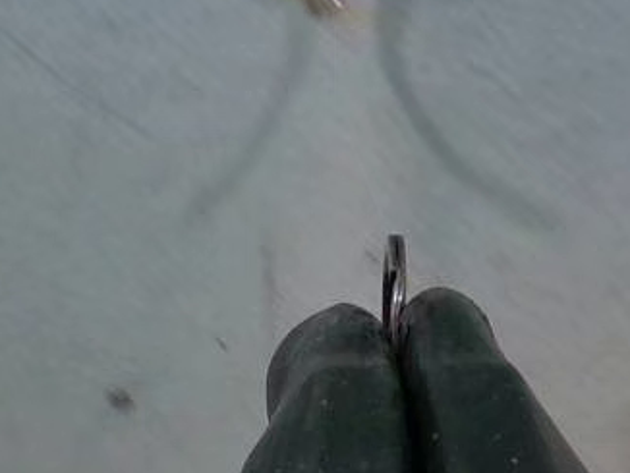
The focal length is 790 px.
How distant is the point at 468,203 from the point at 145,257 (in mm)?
83

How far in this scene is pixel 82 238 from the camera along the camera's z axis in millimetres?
203

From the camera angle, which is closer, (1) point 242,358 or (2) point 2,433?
(1) point 242,358

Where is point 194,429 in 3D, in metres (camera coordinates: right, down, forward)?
(-0.034, 0.053, 0.212)

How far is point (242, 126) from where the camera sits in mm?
175

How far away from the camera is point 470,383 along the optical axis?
0.239 feet

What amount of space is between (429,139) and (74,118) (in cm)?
8.6

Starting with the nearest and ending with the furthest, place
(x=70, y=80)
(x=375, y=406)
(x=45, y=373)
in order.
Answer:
(x=375, y=406) < (x=70, y=80) < (x=45, y=373)

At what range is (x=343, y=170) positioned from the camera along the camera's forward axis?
17.0 cm

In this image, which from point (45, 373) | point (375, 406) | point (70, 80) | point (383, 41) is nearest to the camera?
point (375, 406)

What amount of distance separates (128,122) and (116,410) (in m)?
0.08

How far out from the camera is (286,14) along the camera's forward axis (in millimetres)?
163

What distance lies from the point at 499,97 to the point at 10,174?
12.5 cm

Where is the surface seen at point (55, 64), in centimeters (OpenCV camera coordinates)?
(-6.1, -4.0, 18.8)

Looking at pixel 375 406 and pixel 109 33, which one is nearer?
pixel 375 406

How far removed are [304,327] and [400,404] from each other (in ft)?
0.09

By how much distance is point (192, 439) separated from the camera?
0.699 feet

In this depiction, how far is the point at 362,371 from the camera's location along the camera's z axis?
3.01 inches

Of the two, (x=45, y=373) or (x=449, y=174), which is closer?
(x=449, y=174)

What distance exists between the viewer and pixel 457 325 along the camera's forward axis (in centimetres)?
8.9

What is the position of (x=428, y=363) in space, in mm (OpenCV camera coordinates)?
(11, 13, 79)

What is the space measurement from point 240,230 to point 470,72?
0.212ft

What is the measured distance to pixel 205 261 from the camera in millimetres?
191
